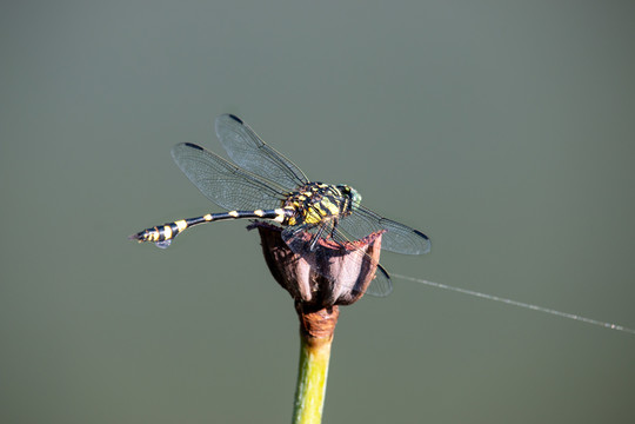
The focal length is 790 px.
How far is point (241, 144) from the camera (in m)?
0.27
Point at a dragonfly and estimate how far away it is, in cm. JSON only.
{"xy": [280, 201], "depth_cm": 24.4}
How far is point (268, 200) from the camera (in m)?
0.24
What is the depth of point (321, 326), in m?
0.18
